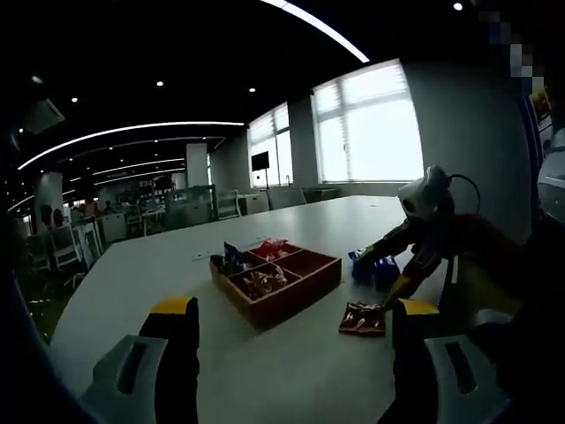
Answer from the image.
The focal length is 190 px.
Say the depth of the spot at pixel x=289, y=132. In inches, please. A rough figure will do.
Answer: Depth: 137 inches.
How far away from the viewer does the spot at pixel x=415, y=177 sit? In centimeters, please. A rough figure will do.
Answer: 194 centimeters from the camera.
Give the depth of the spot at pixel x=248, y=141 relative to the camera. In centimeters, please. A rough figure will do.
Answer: Roughly 452 centimeters.
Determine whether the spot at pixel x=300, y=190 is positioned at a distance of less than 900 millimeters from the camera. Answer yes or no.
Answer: no
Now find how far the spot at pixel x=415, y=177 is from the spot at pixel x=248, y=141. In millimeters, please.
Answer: About 4028 millimeters, straight-line.
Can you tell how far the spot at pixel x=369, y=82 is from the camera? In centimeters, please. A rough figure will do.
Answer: About 203 centimeters from the camera.
